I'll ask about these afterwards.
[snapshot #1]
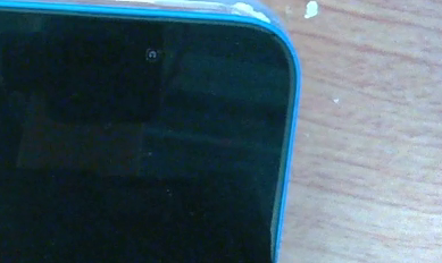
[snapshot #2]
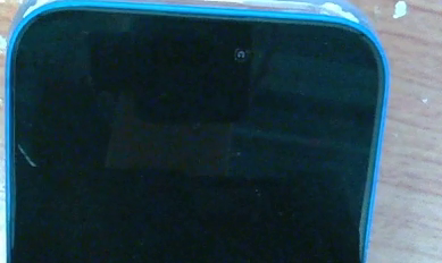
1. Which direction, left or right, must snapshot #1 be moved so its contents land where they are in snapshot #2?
right
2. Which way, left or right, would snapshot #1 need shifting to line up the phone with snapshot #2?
right
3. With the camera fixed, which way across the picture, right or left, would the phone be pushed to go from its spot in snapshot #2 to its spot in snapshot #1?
left
